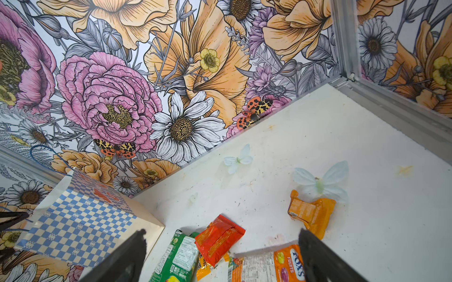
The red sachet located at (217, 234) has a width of 6.6 centimetres.
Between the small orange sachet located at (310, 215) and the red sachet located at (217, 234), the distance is 19.1 centimetres.
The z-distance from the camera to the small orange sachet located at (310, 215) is 28.6 centimetres.
